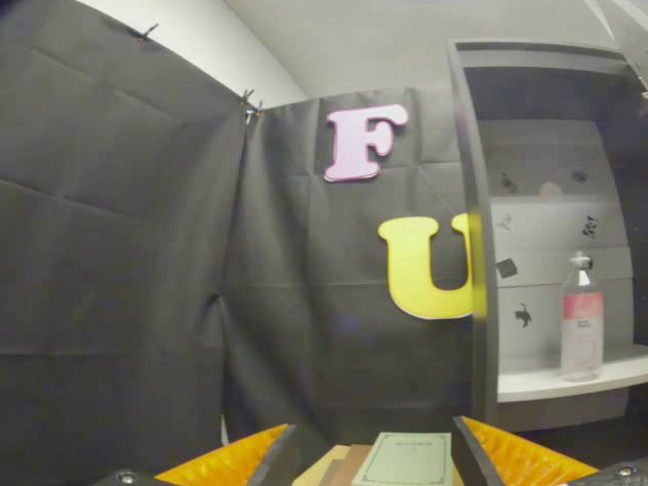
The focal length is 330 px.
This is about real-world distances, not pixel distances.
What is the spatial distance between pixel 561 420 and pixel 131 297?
3.440ft

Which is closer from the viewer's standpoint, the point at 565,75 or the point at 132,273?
the point at 565,75

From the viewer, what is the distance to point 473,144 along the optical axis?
1.329ft

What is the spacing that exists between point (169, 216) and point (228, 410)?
723 mm

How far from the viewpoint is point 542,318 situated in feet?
1.825

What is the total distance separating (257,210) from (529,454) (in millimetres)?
1108

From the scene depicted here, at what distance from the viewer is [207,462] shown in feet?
0.308

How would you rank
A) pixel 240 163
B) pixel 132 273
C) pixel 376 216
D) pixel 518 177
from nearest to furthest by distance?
pixel 518 177
pixel 132 273
pixel 376 216
pixel 240 163

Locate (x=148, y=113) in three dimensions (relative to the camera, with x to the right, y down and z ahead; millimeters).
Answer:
(-558, -453, 835)

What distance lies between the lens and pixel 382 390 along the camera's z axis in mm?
825

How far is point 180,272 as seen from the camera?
2.990ft

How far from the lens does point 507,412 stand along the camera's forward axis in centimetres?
48.6

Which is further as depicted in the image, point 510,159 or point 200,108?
point 200,108

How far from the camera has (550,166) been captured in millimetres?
629

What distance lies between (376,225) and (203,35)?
1629 millimetres

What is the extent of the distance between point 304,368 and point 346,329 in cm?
19.0

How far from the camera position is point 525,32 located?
1529 millimetres

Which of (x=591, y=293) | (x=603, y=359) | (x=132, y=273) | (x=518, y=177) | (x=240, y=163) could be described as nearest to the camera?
(x=591, y=293)

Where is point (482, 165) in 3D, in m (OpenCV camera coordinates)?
(0.208, -0.122, 0.392)

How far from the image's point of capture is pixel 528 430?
45.9 cm

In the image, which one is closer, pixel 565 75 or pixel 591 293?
pixel 591 293

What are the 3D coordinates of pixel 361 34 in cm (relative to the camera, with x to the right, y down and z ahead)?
(19.2, -173.0, 192.6)

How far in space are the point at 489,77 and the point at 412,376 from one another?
33.41 inches
